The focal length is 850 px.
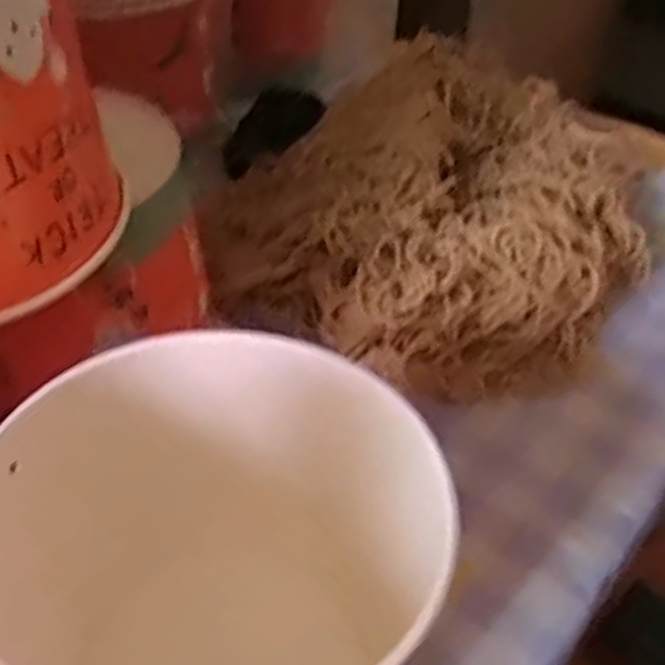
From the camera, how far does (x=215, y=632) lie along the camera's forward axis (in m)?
0.38

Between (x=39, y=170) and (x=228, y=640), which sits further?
(x=228, y=640)

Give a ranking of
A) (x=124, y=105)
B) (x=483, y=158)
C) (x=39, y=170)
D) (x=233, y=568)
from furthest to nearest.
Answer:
(x=483, y=158) > (x=124, y=105) > (x=233, y=568) > (x=39, y=170)

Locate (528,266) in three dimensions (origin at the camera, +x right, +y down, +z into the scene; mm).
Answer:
(113, -36, 516)

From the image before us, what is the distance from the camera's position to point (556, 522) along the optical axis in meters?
0.45

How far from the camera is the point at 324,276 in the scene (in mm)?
533

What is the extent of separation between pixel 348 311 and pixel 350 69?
1.073ft

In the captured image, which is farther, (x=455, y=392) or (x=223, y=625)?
(x=455, y=392)

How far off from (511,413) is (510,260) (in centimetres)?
9.0

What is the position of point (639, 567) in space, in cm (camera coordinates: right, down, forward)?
(28.5, 22.0, 79.5)

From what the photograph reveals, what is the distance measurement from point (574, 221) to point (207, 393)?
0.29 m

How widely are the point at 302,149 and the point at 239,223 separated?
6.2 cm

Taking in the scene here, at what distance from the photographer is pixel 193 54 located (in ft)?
1.93

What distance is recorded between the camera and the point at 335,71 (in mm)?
755

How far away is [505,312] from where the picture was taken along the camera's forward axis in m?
0.52

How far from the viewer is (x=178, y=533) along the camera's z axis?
36.6 centimetres

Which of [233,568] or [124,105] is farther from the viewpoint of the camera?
[124,105]

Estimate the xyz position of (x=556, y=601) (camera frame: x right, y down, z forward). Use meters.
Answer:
(0.107, 0.129, 0.404)

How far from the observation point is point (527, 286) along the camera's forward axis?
1.681ft

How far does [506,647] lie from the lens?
0.39 meters

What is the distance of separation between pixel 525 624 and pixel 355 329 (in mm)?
189

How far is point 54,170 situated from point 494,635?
0.924ft

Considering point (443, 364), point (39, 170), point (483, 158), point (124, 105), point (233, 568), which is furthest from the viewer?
point (483, 158)
